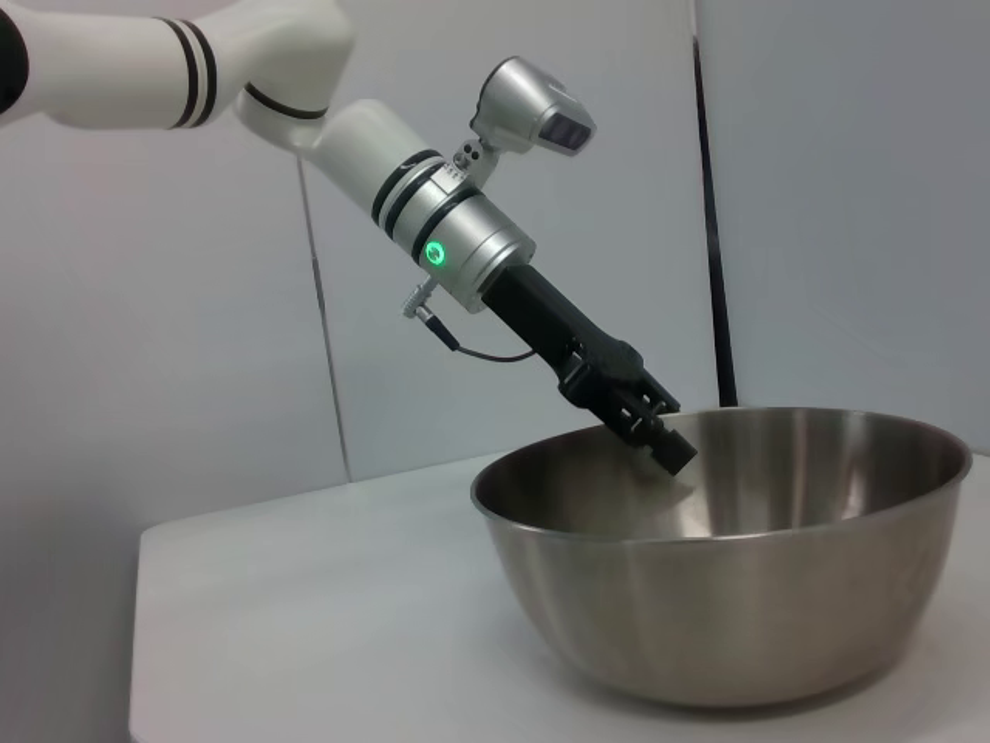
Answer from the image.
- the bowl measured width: 19.3 cm
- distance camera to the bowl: 37.1 cm
